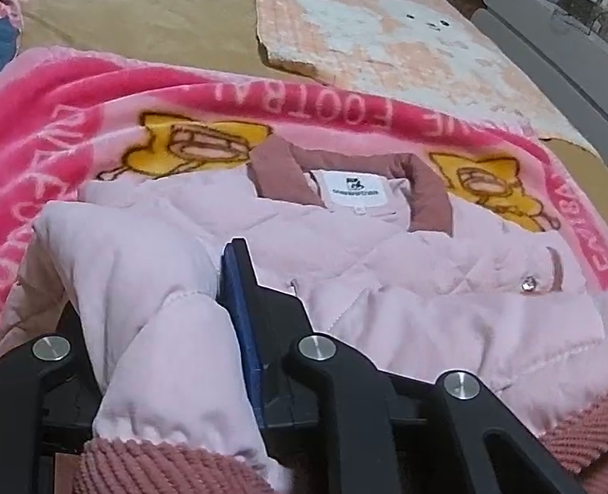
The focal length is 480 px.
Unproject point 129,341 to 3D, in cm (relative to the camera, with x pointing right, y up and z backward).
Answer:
(-2.6, -1.6, -7.1)

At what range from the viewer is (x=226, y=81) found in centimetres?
58.9

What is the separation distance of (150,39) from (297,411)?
0.774m

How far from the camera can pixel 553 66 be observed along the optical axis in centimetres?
173.4

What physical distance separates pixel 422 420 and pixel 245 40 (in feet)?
2.742

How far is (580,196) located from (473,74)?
1.408 feet

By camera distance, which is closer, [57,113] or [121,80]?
[57,113]

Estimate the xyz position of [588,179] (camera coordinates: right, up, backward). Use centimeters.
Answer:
(57.6, 9.4, -82.4)

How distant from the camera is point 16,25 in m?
0.587

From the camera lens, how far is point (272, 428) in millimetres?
70

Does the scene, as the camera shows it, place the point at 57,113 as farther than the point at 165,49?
No

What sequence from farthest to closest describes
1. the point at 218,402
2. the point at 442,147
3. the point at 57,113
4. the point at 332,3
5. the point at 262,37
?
1. the point at 332,3
2. the point at 262,37
3. the point at 442,147
4. the point at 57,113
5. the point at 218,402

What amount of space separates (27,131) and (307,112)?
362mm

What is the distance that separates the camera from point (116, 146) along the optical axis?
1.567ft

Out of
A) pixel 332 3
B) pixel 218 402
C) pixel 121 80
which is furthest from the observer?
pixel 332 3

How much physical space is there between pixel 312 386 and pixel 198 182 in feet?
1.304

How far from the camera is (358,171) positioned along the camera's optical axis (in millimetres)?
559

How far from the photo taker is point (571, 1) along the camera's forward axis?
6.051ft

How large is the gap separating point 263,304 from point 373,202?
0.440 m

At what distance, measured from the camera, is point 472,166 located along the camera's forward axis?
2.257 ft

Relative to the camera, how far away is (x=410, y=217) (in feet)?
1.721

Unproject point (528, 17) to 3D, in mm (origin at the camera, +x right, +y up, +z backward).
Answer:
(1084, 933, -1826)

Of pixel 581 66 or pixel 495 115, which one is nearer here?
pixel 495 115
